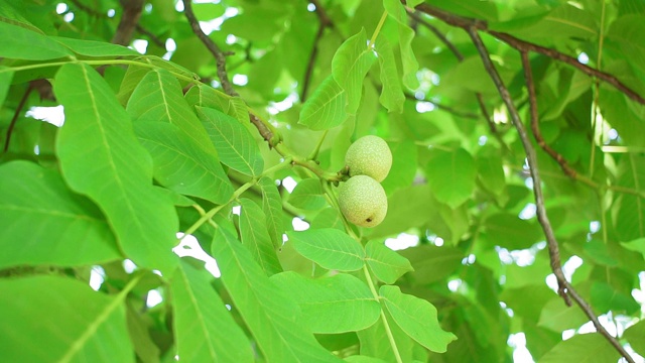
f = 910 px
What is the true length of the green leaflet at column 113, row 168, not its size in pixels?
150 millimeters.

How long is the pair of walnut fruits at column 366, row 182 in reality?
79 millimeters.

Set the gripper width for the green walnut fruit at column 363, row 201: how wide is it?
40 millimeters.

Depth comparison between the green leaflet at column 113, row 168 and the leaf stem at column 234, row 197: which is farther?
The leaf stem.

